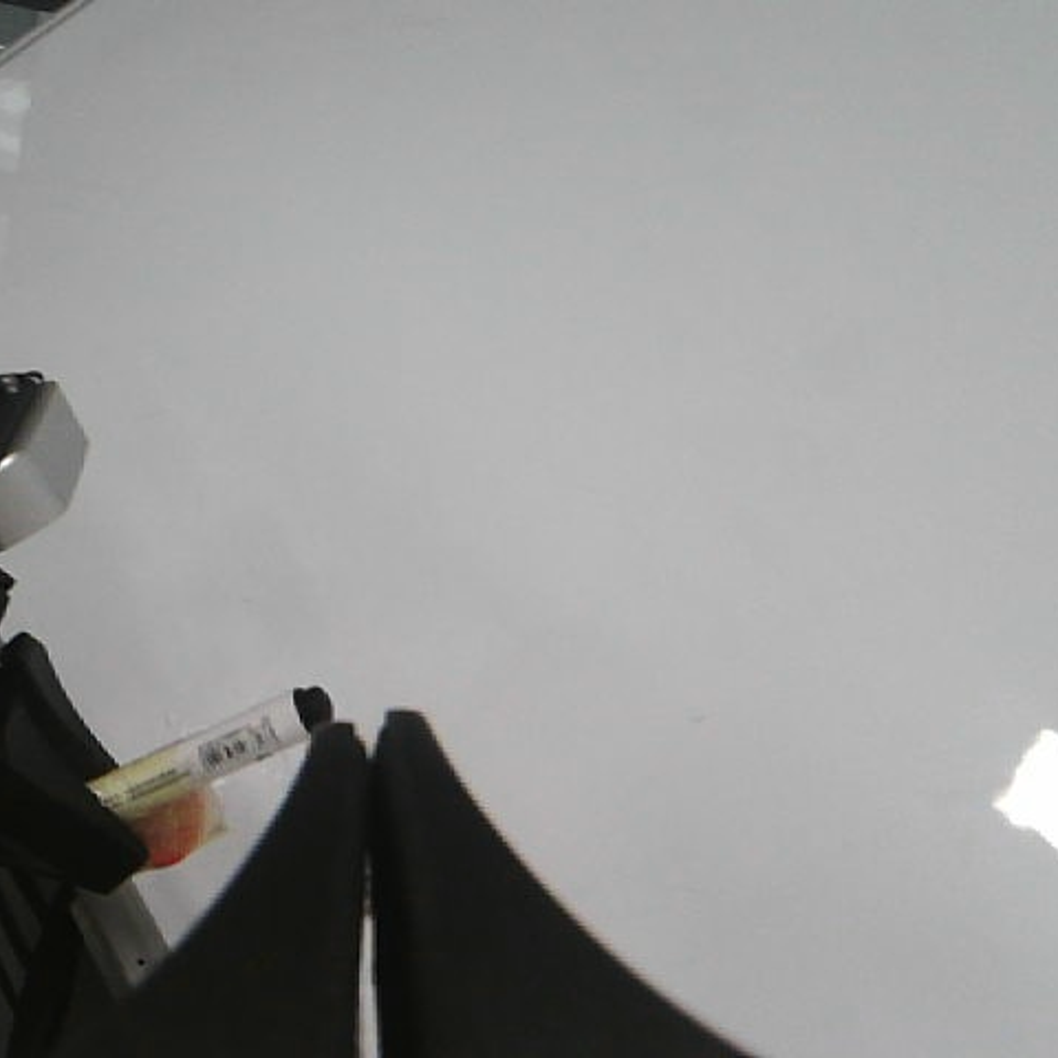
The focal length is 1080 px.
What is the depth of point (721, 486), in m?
0.435
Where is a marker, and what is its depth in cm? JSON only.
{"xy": [274, 726], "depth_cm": 33.4}
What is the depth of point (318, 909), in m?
0.076
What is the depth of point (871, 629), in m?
0.384
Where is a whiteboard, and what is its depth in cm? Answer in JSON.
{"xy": [569, 380], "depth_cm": 48.9}
